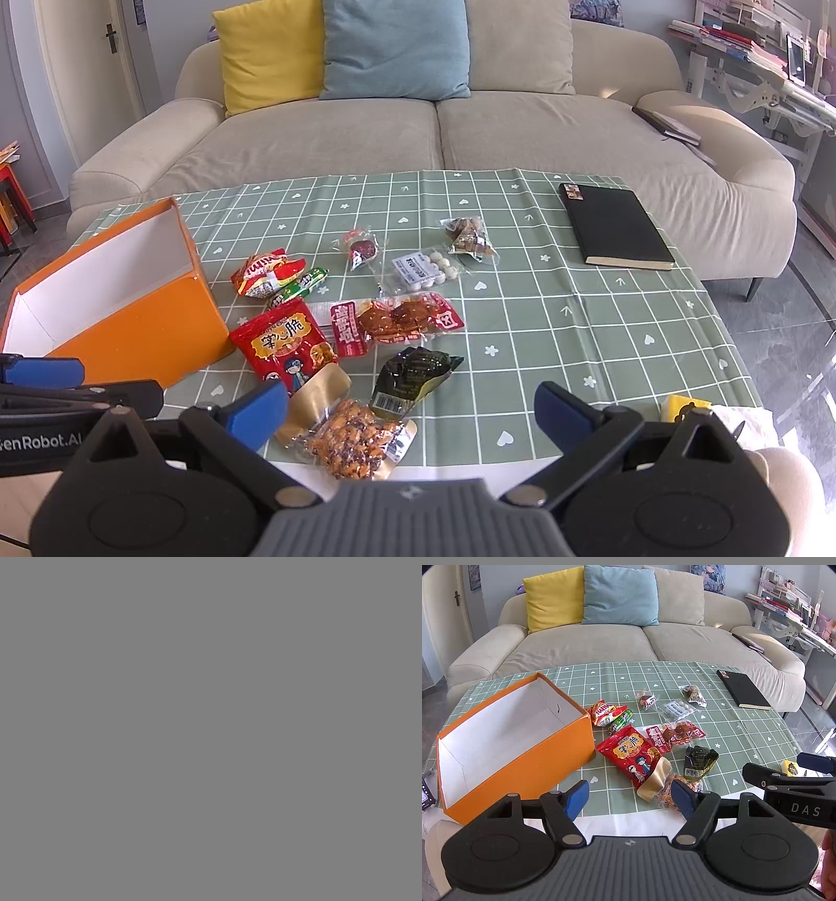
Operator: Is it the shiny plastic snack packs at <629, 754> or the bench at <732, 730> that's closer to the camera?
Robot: shiny plastic snack packs
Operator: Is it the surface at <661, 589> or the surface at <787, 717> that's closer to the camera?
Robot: surface at <661, 589>
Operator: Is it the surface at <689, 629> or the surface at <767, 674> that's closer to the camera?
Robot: surface at <767, 674>
